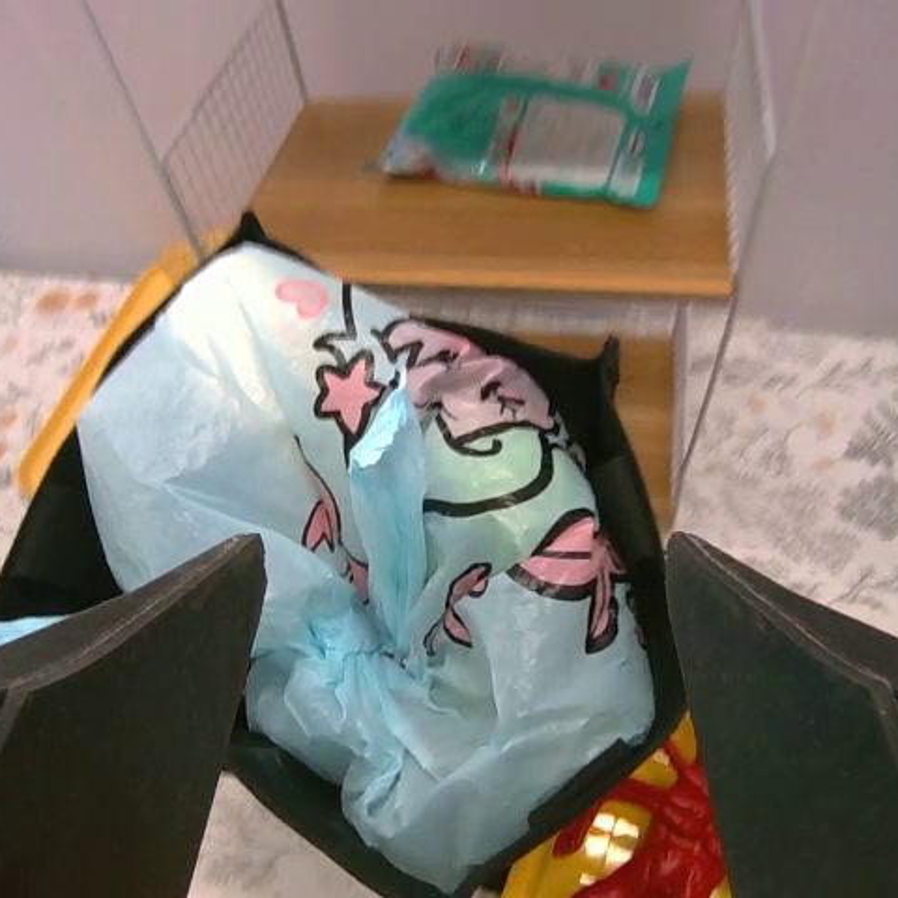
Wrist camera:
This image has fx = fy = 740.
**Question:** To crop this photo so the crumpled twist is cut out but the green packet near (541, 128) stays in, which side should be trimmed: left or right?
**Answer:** left

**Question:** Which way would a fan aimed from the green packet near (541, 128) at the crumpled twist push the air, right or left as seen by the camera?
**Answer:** left

